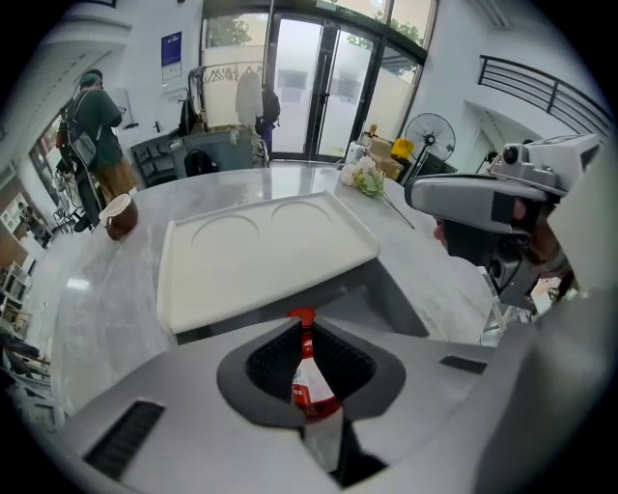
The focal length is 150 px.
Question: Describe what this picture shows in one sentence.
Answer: A robot gripper holds a red-capped bottle with a red and white label over a pale marble-look table with a large cream tray-like object on it, in a bright room with glass doors and a person standing to the left.

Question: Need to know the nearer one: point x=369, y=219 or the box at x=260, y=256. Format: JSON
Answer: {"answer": "box at x=260, y=256"}

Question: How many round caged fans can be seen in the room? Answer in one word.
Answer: One

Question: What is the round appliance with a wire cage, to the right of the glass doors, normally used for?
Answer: Blowing air to cool people

